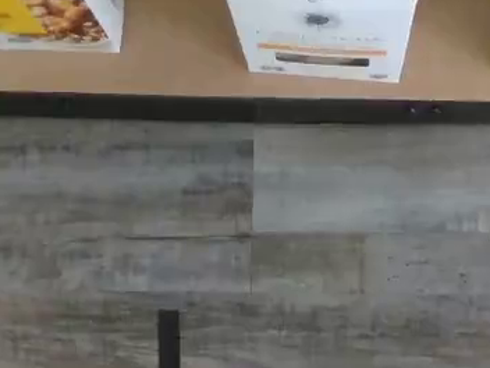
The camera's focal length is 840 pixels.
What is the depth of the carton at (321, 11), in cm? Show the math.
Real span ≈ 11.8 cm
Opposite edges: (231, 11), (414, 11)
Apparent span = 414 − 231 = 183 px
Depth = focal length × real span ÷ apparent span = 840 × 11.8 ÷ 183 = 54.2 cm
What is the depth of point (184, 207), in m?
0.74
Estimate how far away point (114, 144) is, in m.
0.75
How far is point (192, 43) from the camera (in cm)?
67.4
